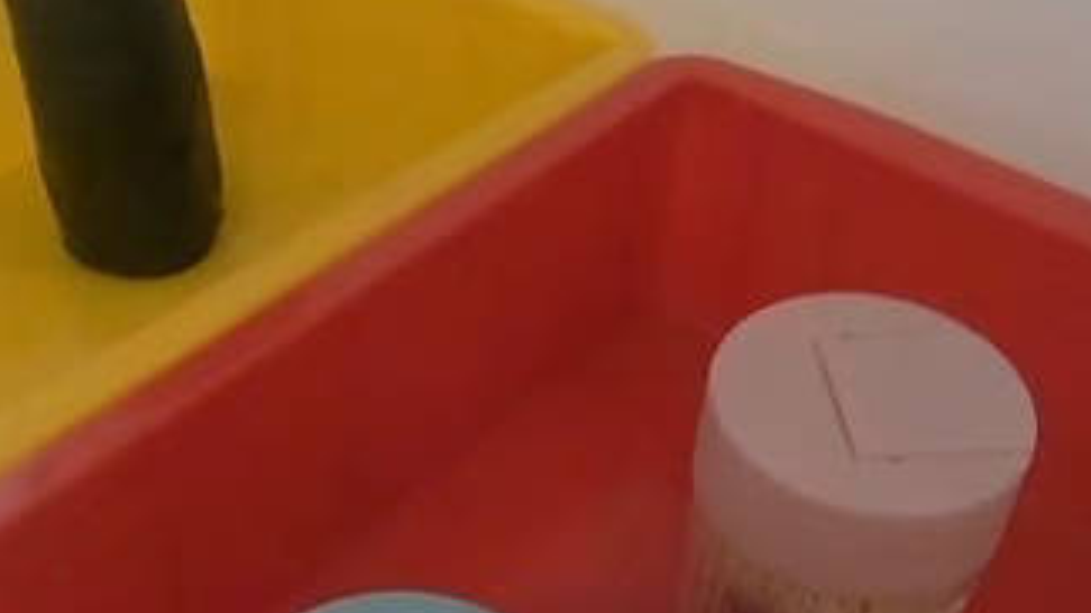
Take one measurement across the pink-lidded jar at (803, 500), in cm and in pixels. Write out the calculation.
Physical size ≈ 4.8 cm
Edges: (698, 451), (978, 583)
Apparent size = sqrt((978 - 698)^2 + (583 - 451)^2) = 310 px
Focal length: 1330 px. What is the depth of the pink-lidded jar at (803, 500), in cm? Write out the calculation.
Distance = focal length * physical size / apparent size = 1330 * 4.8 / 310 = 20.6 cm
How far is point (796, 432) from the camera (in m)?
0.205
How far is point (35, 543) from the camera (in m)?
0.223
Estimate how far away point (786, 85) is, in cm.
30.6
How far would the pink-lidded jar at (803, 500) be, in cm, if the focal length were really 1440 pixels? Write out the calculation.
Distance = focal length * physical size / apparent size = 1440 * 4.8 / 310 = 22.3 cm
